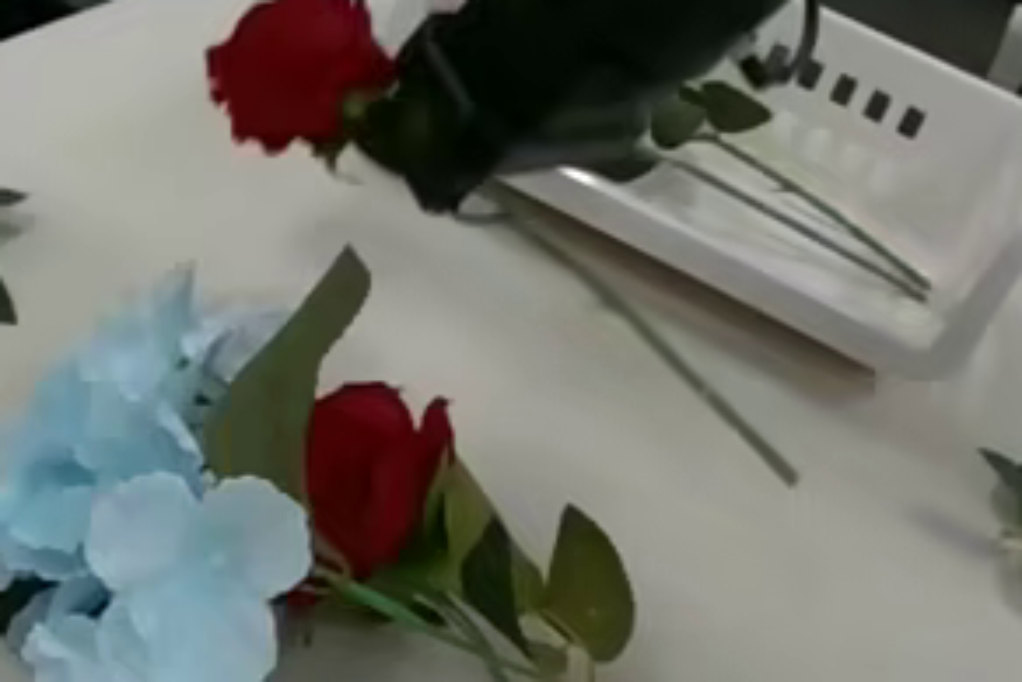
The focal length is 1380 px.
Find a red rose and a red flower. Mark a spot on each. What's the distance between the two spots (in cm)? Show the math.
Red rose: pixel (369, 470), depth ≈ 46.9 cm
Red flower: pixel (306, 57), depth ≈ 53.6 cm
Gap across the image ≈ 16.0 cm
Depth gap = 53.6 - 46.9 = 6.7 cm
Straight-line distance = √(gap across the image² + depth gap²) = √(16.0² + 6.7²) = 17.3 cm
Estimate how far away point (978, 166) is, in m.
0.897
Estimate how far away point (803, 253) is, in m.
0.850
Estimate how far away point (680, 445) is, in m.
0.647
